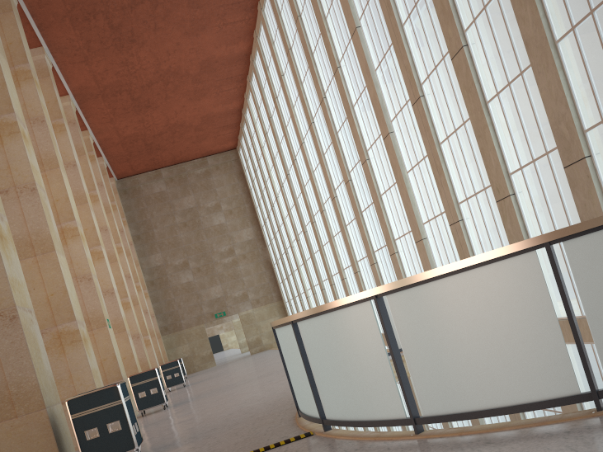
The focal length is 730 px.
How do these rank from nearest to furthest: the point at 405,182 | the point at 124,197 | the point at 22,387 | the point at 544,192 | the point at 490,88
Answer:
the point at 22,387, the point at 544,192, the point at 490,88, the point at 405,182, the point at 124,197

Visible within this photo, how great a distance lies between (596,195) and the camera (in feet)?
42.6

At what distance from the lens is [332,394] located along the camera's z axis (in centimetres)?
971

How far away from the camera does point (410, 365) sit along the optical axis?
8.12m

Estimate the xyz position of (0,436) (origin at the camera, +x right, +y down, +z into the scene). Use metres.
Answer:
(-5.74, 4.01, 13.75)

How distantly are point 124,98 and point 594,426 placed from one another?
41.7 meters

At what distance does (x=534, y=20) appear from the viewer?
13590 mm

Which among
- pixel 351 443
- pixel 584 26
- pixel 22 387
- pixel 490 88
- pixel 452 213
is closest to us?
pixel 351 443

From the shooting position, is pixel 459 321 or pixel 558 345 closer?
pixel 558 345

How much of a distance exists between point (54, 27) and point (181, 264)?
30447mm

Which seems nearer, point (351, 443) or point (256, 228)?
point (351, 443)

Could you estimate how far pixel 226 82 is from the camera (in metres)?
47.3

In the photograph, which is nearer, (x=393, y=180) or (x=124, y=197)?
(x=393, y=180)

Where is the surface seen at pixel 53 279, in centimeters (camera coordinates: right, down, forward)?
(-701, 151, 2075)

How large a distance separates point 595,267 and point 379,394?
10.3 feet

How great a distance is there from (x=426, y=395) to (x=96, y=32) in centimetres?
3152

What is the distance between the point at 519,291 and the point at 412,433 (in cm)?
229

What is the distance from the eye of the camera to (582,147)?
1306cm

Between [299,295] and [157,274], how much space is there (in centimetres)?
1506

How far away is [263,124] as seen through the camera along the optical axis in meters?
46.7

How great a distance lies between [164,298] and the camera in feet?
200

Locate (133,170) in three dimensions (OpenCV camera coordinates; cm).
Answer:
(-1375, -449, 6071)

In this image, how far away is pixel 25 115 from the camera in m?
28.0
